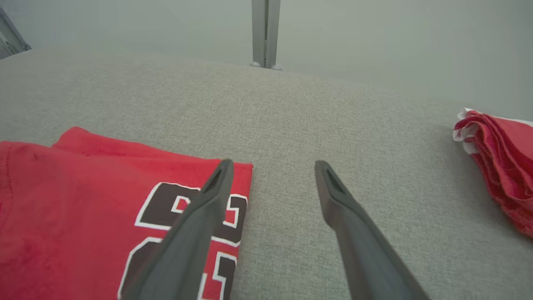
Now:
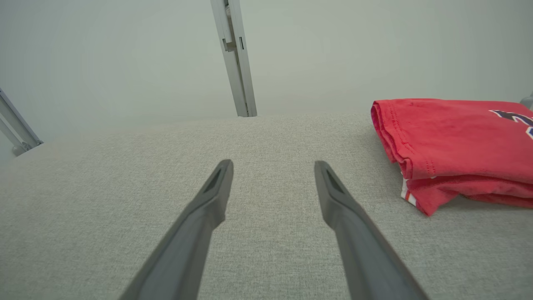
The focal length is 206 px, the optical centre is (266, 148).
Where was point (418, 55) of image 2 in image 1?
[478, 39]
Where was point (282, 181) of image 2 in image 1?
[307, 171]
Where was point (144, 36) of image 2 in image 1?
out of view
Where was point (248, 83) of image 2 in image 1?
[273, 24]
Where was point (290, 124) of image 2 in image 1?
[321, 93]
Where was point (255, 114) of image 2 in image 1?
[273, 64]
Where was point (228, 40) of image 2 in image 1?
out of view
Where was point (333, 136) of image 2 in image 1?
[371, 123]
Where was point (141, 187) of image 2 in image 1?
[136, 139]
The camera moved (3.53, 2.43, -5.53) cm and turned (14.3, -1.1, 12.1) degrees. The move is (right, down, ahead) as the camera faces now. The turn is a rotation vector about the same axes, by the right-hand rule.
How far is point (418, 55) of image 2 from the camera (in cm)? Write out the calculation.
Match in image 1: (478, 39)
Lens distortion: too large to triangulate
Estimated depth ≈ 62.1 cm
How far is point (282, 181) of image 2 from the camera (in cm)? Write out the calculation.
Match in image 1: (307, 171)
Lens distortion: small
With the camera's turn undone = (307, 171) rotated by (-14.3, 1.1, -12.1) degrees = (323, 215)
Shift in x = 323 - 282 = 41 px
Pixels from centre = 323 - 266 = 57 px
Depth = (focal length · move right - pixels from centre · move ahead) / shift = (206 · 3.53 - 57 · (-5.53)) / 41 = (727.18 - (-315.21)) / 41 = 1042.39 / 41 = 25.4 cm
